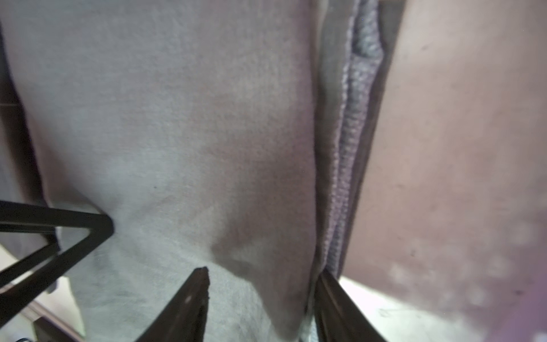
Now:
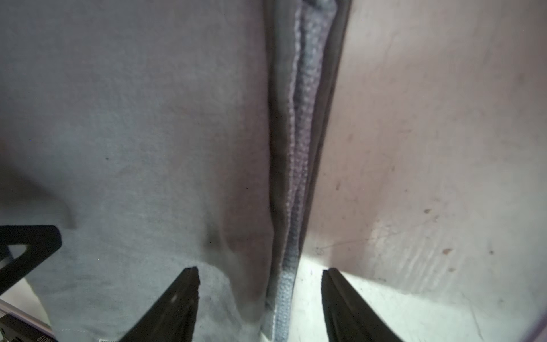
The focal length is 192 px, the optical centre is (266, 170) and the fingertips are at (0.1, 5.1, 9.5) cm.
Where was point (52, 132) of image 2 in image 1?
[108, 165]
